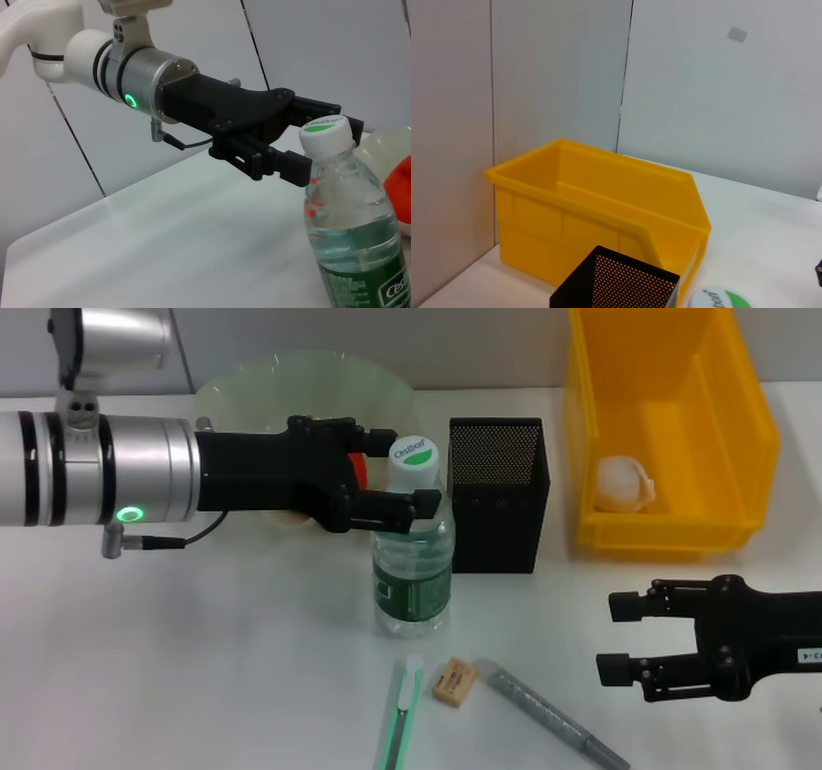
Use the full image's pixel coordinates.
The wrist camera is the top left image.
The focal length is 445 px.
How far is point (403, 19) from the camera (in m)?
0.555
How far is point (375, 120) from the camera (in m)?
0.687
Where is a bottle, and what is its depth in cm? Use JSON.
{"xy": [360, 254], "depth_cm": 29.7}
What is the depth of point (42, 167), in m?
0.830
